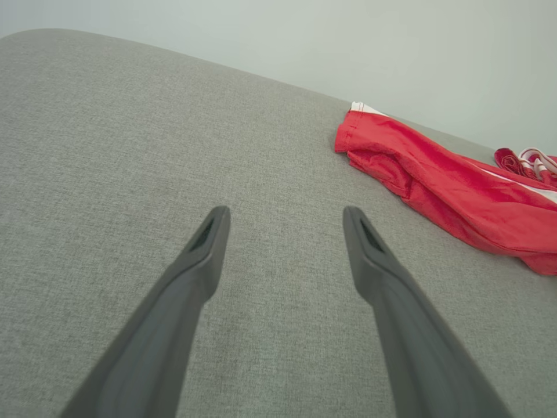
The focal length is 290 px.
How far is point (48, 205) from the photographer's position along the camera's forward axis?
0.19 metres

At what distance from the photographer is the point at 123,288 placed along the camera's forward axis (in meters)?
0.18

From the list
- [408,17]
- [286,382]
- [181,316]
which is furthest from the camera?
[408,17]

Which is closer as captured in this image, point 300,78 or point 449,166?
point 449,166

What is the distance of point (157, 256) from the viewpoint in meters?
0.19

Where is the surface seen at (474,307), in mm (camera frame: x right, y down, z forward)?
(171, 86, 246)

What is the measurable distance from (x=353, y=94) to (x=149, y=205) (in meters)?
0.48

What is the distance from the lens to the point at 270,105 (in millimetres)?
361

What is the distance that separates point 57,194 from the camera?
200mm

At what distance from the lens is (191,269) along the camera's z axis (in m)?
0.08

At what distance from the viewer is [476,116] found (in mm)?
591

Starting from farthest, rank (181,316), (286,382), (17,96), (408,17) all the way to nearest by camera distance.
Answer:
(408,17) > (17,96) > (286,382) > (181,316)

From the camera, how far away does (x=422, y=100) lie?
0.57 metres

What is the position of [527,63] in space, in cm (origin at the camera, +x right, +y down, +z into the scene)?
(47.5, -27.7, 51.1)

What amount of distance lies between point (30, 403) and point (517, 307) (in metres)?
0.37

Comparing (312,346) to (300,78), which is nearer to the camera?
(312,346)

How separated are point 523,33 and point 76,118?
2.285 ft

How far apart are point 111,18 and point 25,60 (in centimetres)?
21.7

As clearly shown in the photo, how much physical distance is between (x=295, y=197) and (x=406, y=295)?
19.7 cm

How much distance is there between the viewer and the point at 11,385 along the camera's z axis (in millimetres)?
139

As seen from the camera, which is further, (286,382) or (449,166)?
(449,166)

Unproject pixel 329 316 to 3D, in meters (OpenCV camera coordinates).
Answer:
(0.037, 0.077, 0.206)

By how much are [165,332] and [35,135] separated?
257 mm
